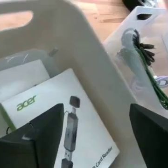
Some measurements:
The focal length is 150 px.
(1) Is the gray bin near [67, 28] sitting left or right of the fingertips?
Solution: left
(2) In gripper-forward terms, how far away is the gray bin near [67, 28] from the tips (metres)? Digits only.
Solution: 0.079
